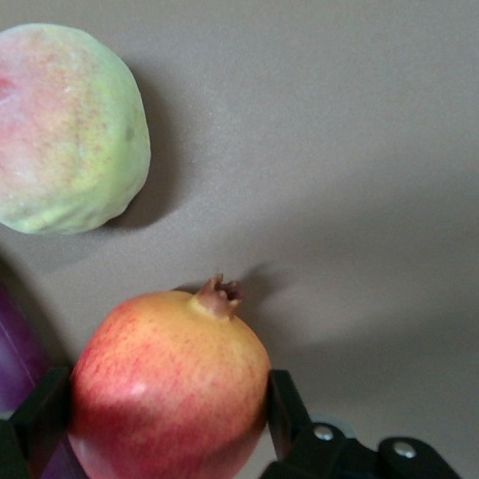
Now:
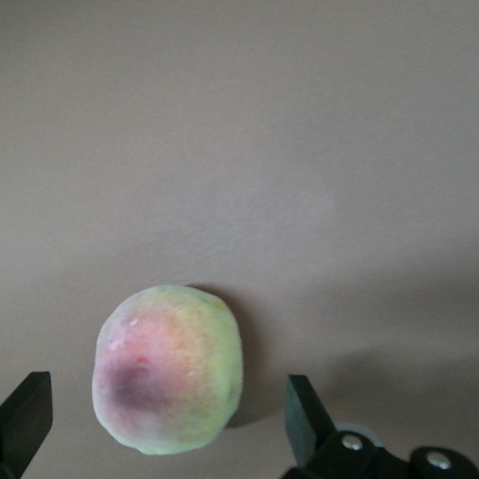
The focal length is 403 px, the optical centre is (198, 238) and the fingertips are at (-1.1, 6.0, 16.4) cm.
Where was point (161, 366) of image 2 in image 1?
[28, 84]
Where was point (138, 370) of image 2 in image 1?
out of view
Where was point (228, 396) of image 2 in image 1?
[126, 133]
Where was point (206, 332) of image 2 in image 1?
[86, 50]
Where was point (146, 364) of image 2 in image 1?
[8, 87]
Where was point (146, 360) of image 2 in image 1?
[7, 81]
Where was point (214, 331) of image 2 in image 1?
[97, 53]
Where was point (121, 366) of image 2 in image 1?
out of view
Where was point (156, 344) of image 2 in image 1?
[17, 60]
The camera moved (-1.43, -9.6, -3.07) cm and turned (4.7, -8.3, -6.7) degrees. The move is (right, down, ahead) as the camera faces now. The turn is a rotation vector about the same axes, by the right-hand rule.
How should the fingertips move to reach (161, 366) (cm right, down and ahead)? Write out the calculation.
Same point in image 1: (28, 84)
Lens distortion: small
Without the rotation = (28, 84) rotated by (-4.7, 8.3, 6.7) degrees = (112, 113)
Shift in y = 113 - 366 = -253 px
Pixels from centre = 113 - 238 = -125 px
Depth = (focal length * move down - pixels from centre * move ahead) / shift = (403 * (-9.6) - (-125) * (-3.07)) / (-253) = (-3868.8 - 383.75) / (-253) = -4252.55 / (-253) = 16.8 cm
Right of the camera = (x - centre x) * depth / focal length = (161 - 198) * 16.8 / 403 = -1.5 cm
Down from the camera = (y - centre y) * depth / focal length = (366 - 238) * 16.8 / 403 = 5.3 cm
From the fingertips = (right, down, depth) - fingertips = (-1.5, 5.3, 16.8) - (-1.1, 6.0, 16.4) = (-0.4, -0.7, 0.4) cm
Between the fingers? yes
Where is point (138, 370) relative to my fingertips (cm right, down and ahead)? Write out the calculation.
Same point in image 1: out of view, so can't triangulate
Depth ~ 16.8 cm
Right of the camera = (x - centre x) * depth / focal length = (138 - 198) * 16.8 / 403 = -2.5 cm
Down from the camera = (y - centre y) * depth / focal length = (370 - 238) * 16.8 / 403 = 5.5 cm
From the fingertips = (right, down, depth) - fingertips = (-2.5, 5.5, 16.8) - (-1.1, 6.0, 16.4) = (-1.4, -0.5, 0.4) cm
Between the fingers? yes
